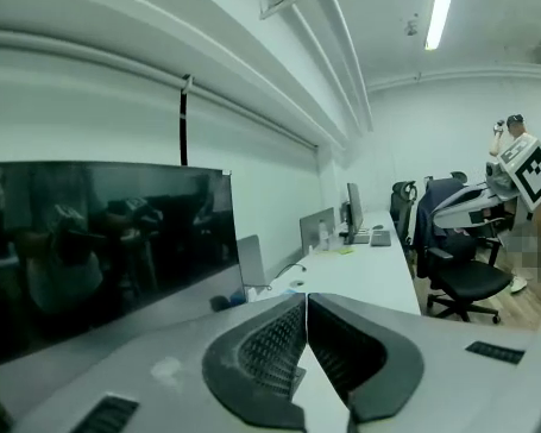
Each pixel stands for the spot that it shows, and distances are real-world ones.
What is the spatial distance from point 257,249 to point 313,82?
159.6cm

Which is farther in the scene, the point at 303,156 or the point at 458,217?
the point at 303,156

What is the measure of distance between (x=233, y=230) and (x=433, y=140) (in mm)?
3124

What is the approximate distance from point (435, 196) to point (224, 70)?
65.13 inches

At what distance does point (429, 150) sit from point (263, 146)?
2.569 metres

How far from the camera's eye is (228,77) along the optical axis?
779 mm

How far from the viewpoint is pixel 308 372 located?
0.317 m

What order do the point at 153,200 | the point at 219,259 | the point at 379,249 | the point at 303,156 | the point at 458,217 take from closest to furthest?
the point at 458,217 → the point at 153,200 → the point at 219,259 → the point at 379,249 → the point at 303,156

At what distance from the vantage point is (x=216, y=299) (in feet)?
1.296

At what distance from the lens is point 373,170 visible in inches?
99.04

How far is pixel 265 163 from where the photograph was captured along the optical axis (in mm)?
1281

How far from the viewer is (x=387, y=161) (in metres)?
2.375

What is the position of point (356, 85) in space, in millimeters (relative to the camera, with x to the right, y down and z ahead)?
(671, -1089, 1151)

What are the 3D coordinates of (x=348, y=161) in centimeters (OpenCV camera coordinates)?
(130.0, -93.3, 273.1)

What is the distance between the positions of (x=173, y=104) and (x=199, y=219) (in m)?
0.687

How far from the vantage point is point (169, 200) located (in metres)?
0.315

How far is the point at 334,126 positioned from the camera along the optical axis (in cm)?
200.4

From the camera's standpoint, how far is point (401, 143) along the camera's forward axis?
219.7 cm

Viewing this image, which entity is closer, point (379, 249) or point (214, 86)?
point (214, 86)

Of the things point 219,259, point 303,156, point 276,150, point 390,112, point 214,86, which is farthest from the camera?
point 390,112

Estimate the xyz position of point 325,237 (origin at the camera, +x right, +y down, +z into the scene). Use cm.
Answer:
(36.4, 14.4, 116.4)

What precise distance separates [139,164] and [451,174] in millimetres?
3110
